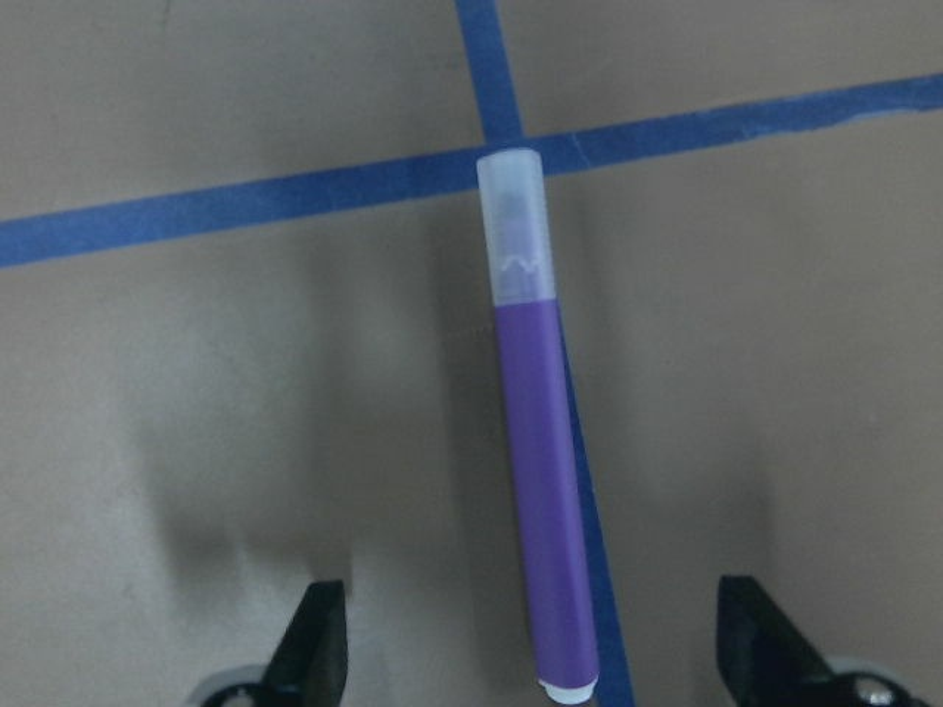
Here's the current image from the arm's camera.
Question: Q: fingertip offset to the purple pen located at <509, 176> in gripper frame? Answer in cm. Answer in JSON. Count right and up and forward as positive.
Answer: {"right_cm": -0.5, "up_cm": 9.9, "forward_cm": 1.2}

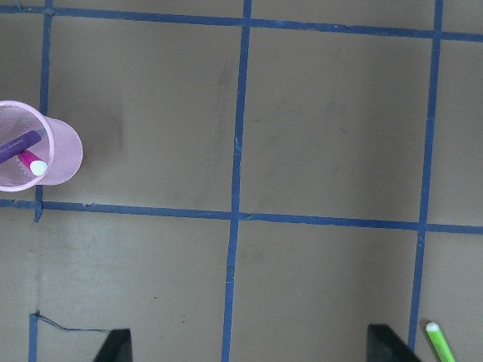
Question: Q: fingertip offset to the pink pen located at <34, 163> in gripper frame? Answer in cm. Answer in JSON. Count right and up and forward as positive.
Answer: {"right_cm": -19.6, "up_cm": 6.5, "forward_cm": 23.4}

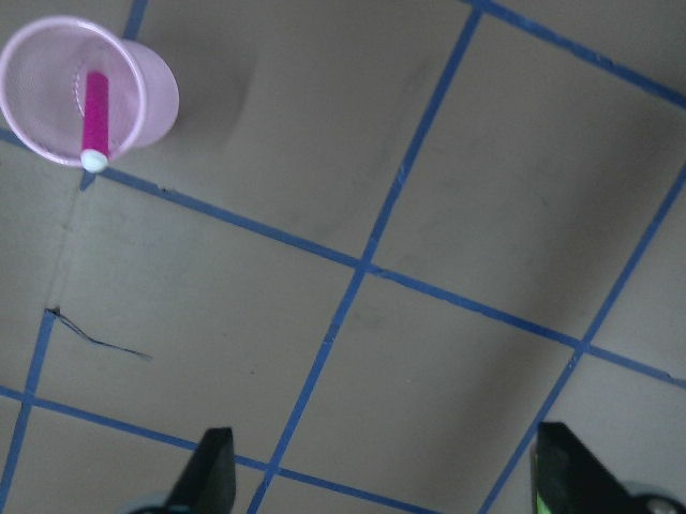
Question: Q: fingertip offset to the pink pen located at <97, 138> in gripper frame? Answer in cm. Answer in JSON. Positive means right and up and forward.
Answer: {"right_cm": -16.8, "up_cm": 11.4, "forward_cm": 16.5}

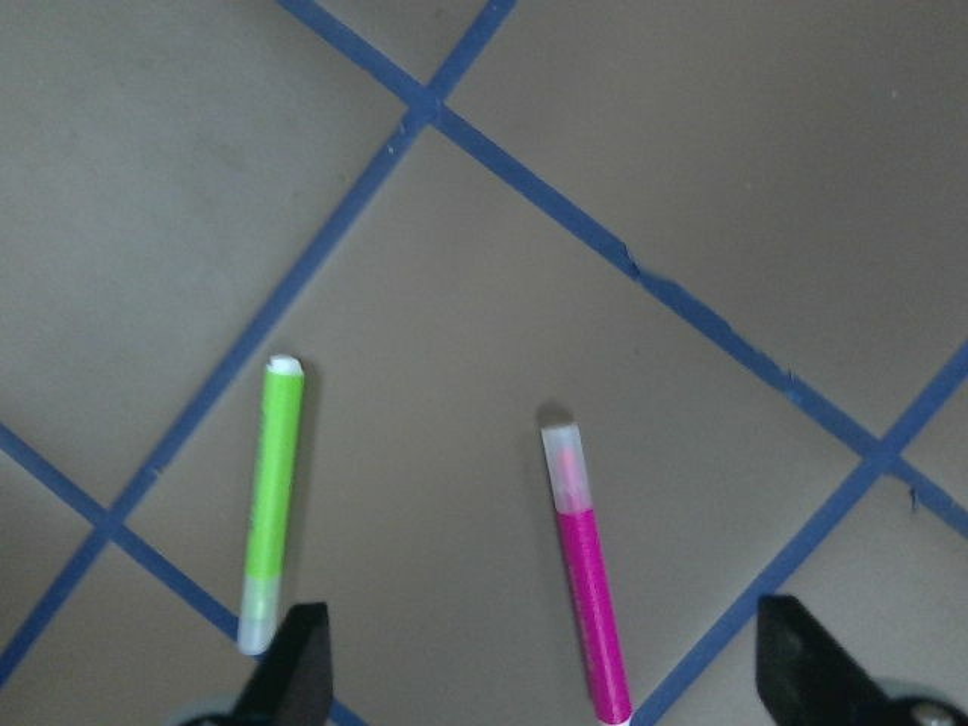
Question: Q: fingertip offset to the pink pen located at <563, 439> in gripper frame? Answer in cm. Answer in JSON. Positive means right and up and forward.
Answer: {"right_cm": 2.0, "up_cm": 1.1, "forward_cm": 13.6}

